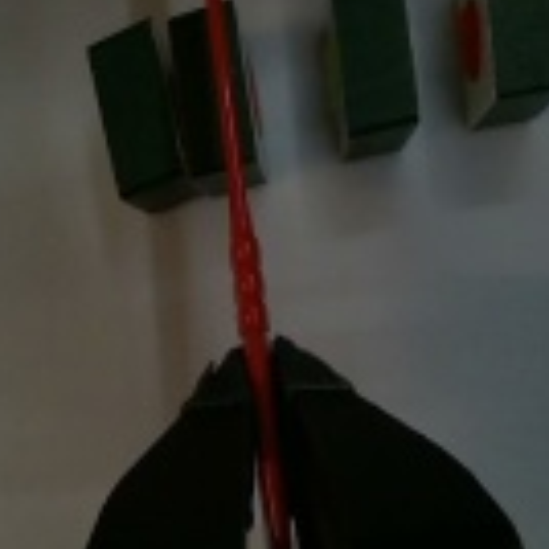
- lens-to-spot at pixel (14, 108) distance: 238 mm.
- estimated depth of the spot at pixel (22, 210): 236 mm.
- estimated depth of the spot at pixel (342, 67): 188 mm.
